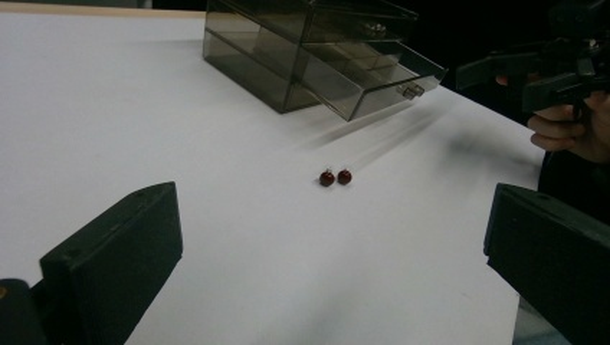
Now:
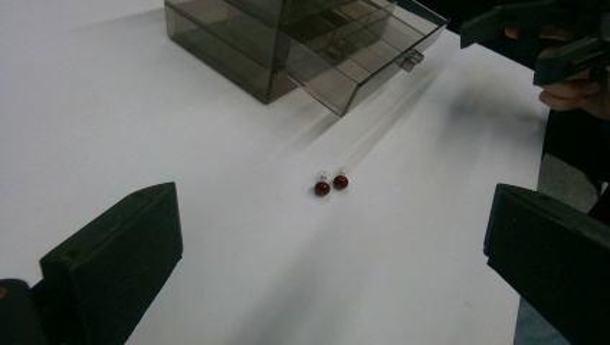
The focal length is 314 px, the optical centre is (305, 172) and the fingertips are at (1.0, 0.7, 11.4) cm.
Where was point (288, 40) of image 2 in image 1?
[307, 56]
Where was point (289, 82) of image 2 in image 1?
[305, 97]
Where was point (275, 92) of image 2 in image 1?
[291, 104]
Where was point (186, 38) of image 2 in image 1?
[218, 59]
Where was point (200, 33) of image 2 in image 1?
[231, 53]
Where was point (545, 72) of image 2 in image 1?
[532, 99]
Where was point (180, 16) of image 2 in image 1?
[216, 39]
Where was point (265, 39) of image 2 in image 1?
[287, 56]
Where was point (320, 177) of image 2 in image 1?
[326, 170]
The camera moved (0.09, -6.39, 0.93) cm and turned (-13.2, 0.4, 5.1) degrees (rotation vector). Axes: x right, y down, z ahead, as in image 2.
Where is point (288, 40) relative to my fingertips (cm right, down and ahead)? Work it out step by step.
Same point in image 1: (307, 56)
Lens distortion: small
Corrected for the turn = (307, 56) rotated by (13.2, -0.4, -5.1) degrees = (290, -35)
Disparity in y = -35 − 40 = -75 px
Pixels from centre = -35 − 172 = -207 px
Depth = (focal length × move down − pixels from centre × move ahead) / disparity = (314 × (-6.39) − (-207) × 0.93) / (-75) = (-2006.46 − (-192.51)) / (-75) = -1813.95 / (-75) = 24.2 cm
Right of the camera = (x − centre x) × depth / focal length = (288 − 305) × 24.2 / 314 = -1.3 cm
Down from the camera = (y − centre y) × depth / focal length = (40 − 172) × 24.2 / 314 = -10.2 cm
From the fingertips = (right, down, depth) − fingertips = (-1.3, -10.2, 24.2) − (1.0, 0.7, 11.4) = (-2.3, -10.9, 12.8) cm
Would the fingertips close on that exact spot? no
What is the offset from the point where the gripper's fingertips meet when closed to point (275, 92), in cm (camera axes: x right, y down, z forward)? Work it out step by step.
Same point in image 1: (291, 104)
Lens distortion: small
Corrected for the turn = (291, 104) rotated by (13.2, -0.4, -5.1) degrees = (278, 25)
Disparity in y = 25 − 92 = -67 px
Pixels from centre = 25 − 172 = -147 px
Depth = (focal length × move down − pixels from centre × move ahead) / disparity = (314 × (-6.39) − (-147) × 0.93) / (-67) = (-2006.46 − (-136.71)) / (-67) = -1869.75 / (-67) = 27.9 cm
Right of the camera = (x − centre x) × depth / focal length = (275 − 305) × 27.9 / 314 = -2.7 cm
Down from the camera = (y − centre y) × depth / focal length = (92 − 172) × 27.9 / 314 = -7.1 cm
From the fingertips = (right, down, depth) − fingertips = (-2.7, -7.1, 27.9) − (1.0, 0.7, 11.4) = (-3.7, -7.8, 16.5) cm
Would the fingertips close on that exact spot? no
